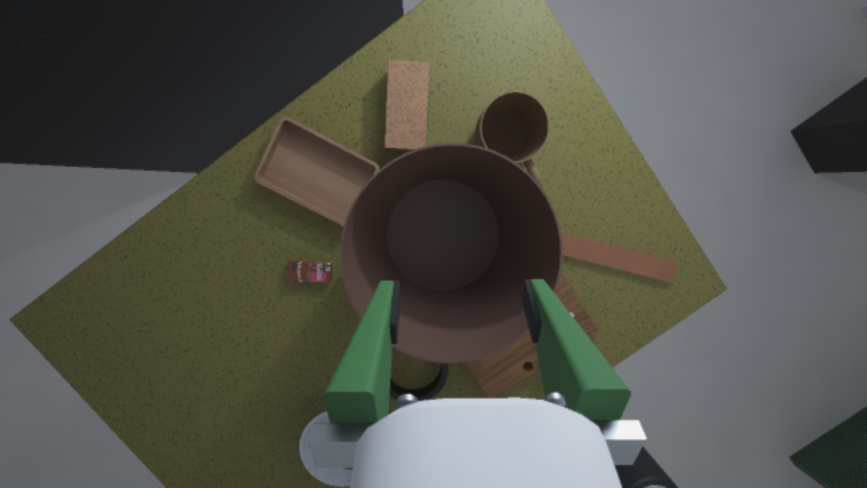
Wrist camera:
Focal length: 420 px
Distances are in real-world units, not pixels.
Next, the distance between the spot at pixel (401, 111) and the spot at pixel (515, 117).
14.4 cm
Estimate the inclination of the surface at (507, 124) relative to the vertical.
90 deg
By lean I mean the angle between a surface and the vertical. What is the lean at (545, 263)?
10 deg
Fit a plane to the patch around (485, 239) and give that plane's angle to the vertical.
90 deg
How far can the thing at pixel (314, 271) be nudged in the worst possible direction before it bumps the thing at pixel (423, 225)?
7.1 cm
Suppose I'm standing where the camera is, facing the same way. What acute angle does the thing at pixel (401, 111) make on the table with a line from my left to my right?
87 deg
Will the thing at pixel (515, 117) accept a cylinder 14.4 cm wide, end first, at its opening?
no
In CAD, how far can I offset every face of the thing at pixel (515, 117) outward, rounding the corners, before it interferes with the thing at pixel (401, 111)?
5.8 cm
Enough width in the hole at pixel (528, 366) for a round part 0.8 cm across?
yes
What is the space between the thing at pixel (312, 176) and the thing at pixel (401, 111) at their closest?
2.1 cm
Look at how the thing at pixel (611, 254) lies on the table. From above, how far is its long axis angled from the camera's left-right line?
15 deg
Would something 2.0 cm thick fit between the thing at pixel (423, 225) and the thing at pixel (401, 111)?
yes
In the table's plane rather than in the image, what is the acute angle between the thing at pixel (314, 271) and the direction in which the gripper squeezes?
4 deg
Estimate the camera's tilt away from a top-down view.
8 deg
